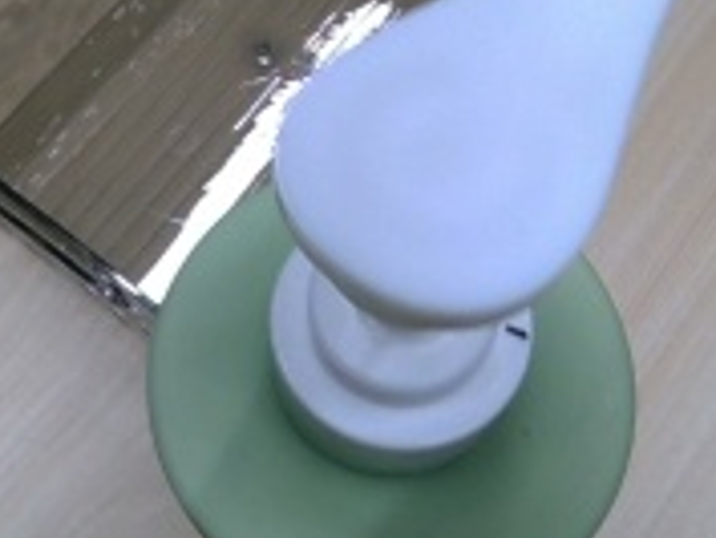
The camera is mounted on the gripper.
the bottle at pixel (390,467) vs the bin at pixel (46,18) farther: The bin.
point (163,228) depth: 35.2 centimeters.
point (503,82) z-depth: 8.5 centimeters.
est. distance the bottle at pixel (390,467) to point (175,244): 22.7 centimeters.
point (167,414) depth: 14.8 centimeters.
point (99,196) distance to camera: 35.5 centimeters.
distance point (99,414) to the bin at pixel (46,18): 16.5 centimeters.
